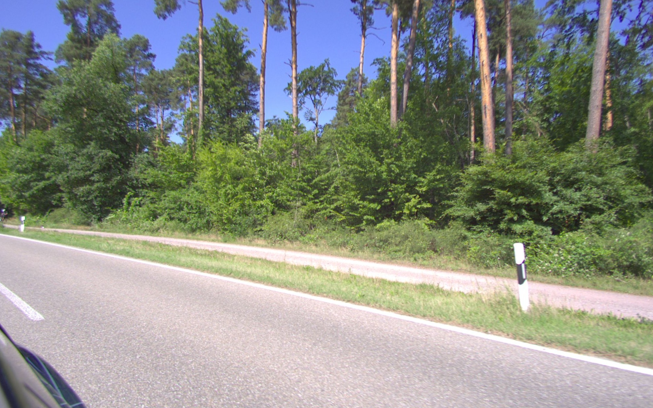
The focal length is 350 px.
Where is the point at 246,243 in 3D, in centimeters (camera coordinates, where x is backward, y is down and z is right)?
(-1802, 201, -416)

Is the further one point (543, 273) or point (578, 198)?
point (578, 198)

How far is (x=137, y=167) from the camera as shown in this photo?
30740 mm

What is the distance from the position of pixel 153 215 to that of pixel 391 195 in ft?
68.9

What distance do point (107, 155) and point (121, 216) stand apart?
16.7 ft

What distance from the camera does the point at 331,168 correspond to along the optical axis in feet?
83.8

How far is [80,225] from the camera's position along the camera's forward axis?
3062cm

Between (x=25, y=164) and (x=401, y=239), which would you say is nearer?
(x=401, y=239)

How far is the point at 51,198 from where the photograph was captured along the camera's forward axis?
3790 cm

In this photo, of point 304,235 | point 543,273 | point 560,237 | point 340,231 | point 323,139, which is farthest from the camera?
point 323,139

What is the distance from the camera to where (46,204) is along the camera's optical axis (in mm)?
38859

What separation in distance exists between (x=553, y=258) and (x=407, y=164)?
7.28 meters

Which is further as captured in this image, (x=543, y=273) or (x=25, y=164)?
(x=25, y=164)

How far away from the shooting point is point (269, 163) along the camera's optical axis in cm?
2240

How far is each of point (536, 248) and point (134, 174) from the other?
3054 centimetres

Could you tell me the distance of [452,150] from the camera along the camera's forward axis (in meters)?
20.5

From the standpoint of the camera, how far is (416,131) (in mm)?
18351

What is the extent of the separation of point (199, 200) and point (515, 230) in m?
17.1

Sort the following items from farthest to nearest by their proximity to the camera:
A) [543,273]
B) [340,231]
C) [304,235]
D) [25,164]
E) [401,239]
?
[25,164] > [340,231] > [304,235] > [401,239] > [543,273]

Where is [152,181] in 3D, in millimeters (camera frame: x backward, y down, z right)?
(-27673, -1720, -13941)

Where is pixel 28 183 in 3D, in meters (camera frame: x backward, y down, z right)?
(-37.23, -2.21, -32.28)

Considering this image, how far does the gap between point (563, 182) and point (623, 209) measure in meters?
2.35

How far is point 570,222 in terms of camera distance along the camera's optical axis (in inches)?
491
